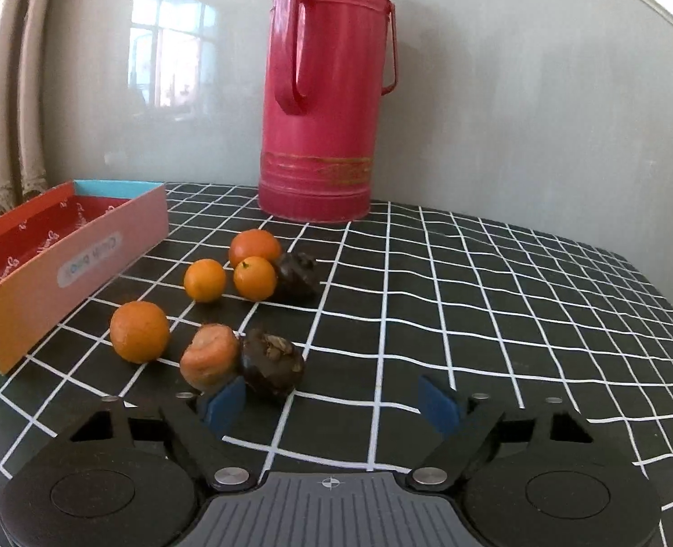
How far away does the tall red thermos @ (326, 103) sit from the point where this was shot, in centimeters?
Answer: approx. 33.1 centimeters
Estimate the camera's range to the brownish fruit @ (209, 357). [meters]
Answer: approx. 0.158 meters
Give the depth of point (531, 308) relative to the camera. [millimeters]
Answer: approx. 276 millimeters
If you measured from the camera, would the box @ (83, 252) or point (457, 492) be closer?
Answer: point (457, 492)
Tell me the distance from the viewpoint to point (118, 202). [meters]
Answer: approx. 0.326 meters
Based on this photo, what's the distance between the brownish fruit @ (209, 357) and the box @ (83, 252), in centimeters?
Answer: approx. 15.6 centimeters
